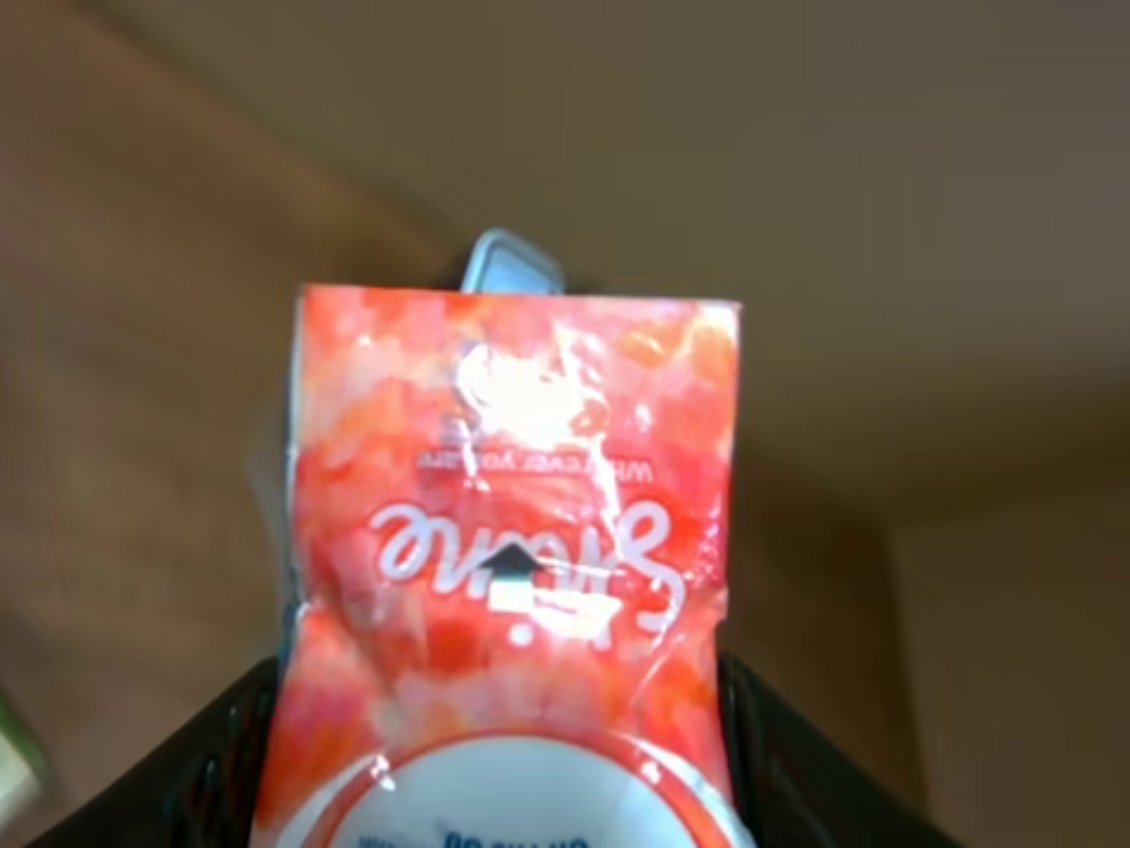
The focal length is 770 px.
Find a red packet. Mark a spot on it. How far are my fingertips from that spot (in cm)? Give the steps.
Where the fingertips would meet: at (494, 696), depth ≈ 9.5 cm
Red packet: at (514, 422), depth ≈ 8.5 cm
Forward = object depth - fingertip depth = 8.5 - 9.5 = -1.0 cm
Right of the fingertips ≈ 0.2 cm
Down from the fingertips ≈ -3.4 cm
Distance = √(forward² + right² + down²) = √((-1.0)² + 0.2² + (-3.4)²) = 3.5 cm
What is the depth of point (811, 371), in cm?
78.5
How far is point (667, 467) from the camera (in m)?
0.085
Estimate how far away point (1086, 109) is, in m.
0.498
